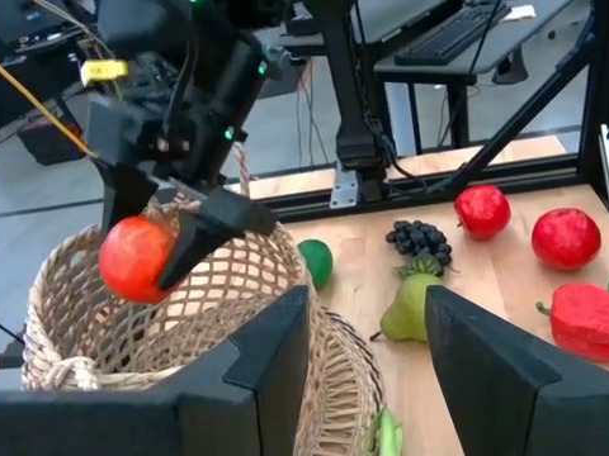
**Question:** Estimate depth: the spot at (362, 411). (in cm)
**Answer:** 45.5 cm.

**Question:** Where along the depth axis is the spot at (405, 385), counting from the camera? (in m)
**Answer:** 0.467 m.

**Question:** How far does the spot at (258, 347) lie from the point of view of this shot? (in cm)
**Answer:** 7.0 cm.

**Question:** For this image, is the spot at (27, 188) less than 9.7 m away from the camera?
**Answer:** Yes.

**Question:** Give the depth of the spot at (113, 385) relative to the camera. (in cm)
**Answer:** 30.6 cm.

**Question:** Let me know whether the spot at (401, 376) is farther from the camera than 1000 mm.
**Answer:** No.

